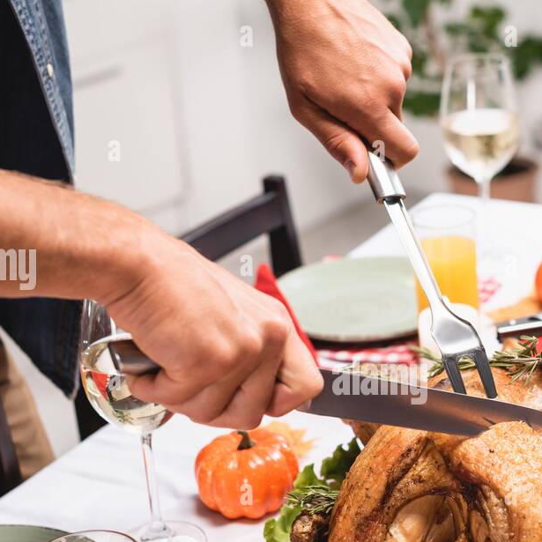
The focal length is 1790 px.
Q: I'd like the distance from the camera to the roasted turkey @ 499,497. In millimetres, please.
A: Its depth is about 1187 mm.
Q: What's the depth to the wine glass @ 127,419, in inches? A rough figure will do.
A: Roughly 52 in from the viewpoint.
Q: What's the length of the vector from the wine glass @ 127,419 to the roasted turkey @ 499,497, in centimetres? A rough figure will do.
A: Close to 31 cm.
